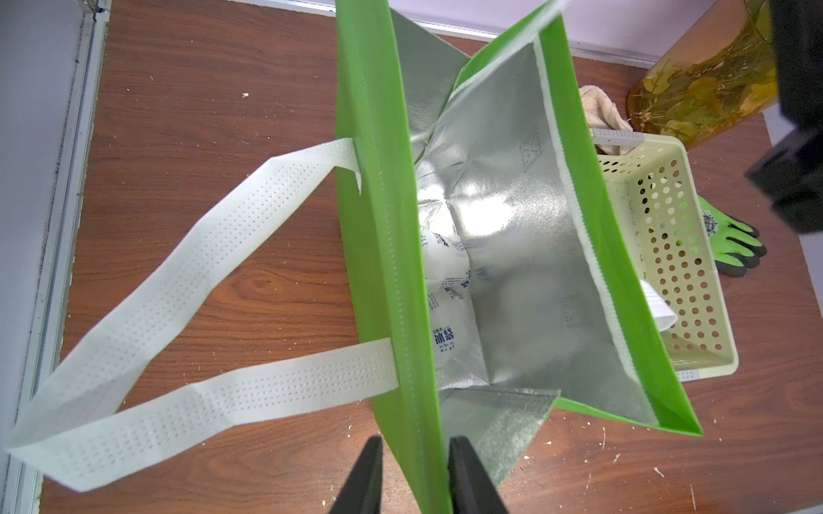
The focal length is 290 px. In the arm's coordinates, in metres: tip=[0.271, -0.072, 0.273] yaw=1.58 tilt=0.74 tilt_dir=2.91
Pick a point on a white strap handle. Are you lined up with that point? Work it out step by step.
White strap handle: at (87, 445)
Where the gripper would land if it went straight down: (412, 440)
Error right in the picture ≈ -0.095 m
Error up in the picture ≈ 0.002 m
Picture right, in the arm's axes = (cos(yaw), sin(yaw)) = (cos(1.58), sin(1.58)) = (-0.009, 1.000)
Picture up, in the arm's axes = (-sin(yaw), cos(yaw)) = (-1.000, -0.009)
Move = error right × picture right + error up × picture up = -0.095 × (-0.009, 1.000) + 0.002 × (-1.000, -0.009) = (-0.001, -0.095) m
Goal = tip + move = (0.271, -0.072) + (-0.001, -0.095) = (0.270, -0.167) m
Distance to move = √((-0.001)² + (-0.095)²) = 0.095 m
Lined up (within 0.02 m)? 0.095 ≥ 0.02, so no
